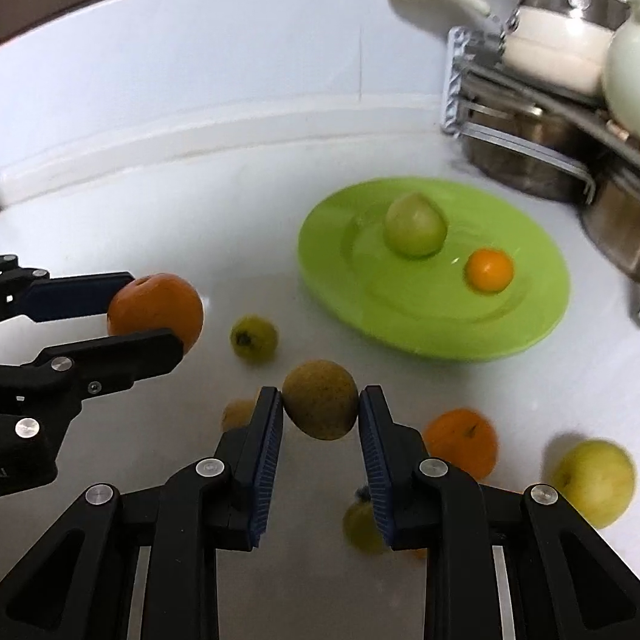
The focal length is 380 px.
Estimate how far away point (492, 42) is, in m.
0.389
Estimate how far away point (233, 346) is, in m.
0.222
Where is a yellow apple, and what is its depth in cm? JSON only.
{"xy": [596, 480], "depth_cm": 12.0}
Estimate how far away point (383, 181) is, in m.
0.354
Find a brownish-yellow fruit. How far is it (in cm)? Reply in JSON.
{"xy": [321, 398], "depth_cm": 11.4}
